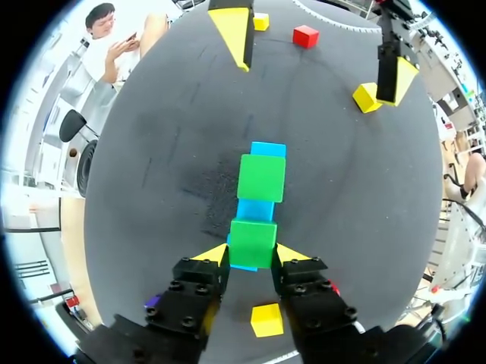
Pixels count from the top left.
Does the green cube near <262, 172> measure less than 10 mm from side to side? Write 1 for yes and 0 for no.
0
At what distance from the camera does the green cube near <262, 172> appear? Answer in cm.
Roughly 10.6 cm from the viewpoint.
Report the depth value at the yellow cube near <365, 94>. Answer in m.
0.136 m.
